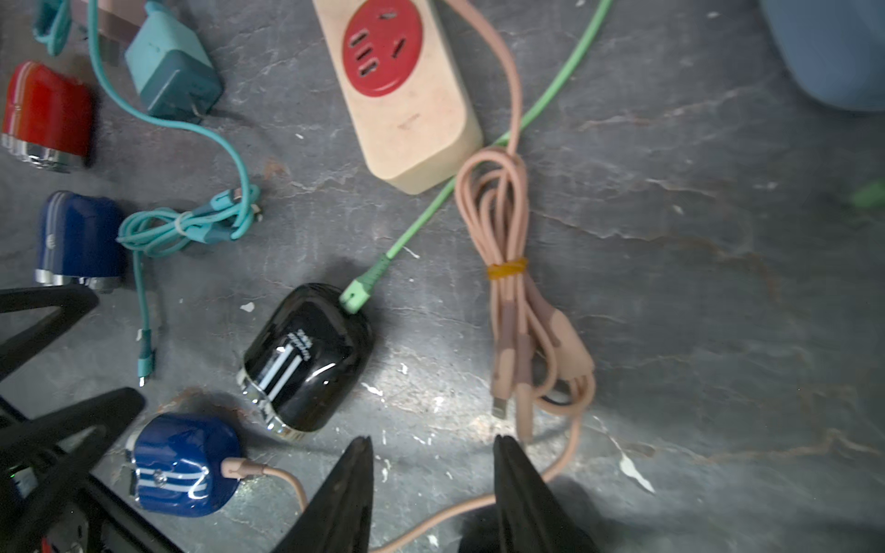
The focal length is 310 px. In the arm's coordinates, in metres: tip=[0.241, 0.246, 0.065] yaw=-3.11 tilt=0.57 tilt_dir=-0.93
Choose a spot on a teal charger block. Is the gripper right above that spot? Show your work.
Teal charger block: at (173, 73)
Spot straight below the gripper: (475, 386)
Error right in the picture ≈ -0.169 m
Error up in the picture ≈ 0.157 m
Picture right, in the arm's axes = (cos(yaw), sin(yaw)) = (cos(-3.11), sin(-3.11)) = (-1.000, -0.032)
Picture up, in the arm's axes = (-sin(yaw), cos(yaw)) = (0.032, -1.000)
Move = error right × picture right + error up × picture up = -0.169 × (-1.000, -0.032) + 0.157 × (0.032, -1.000) = (0.174, -0.152) m
New position = tip + move = (0.241, 0.246) + (0.174, -0.152) = (0.415, 0.094) m
Length of the move = √(0.174² + (-0.152)²) = 0.231 m
Lined up (within 0.02 m)? 0.231 ≥ 0.02, so no
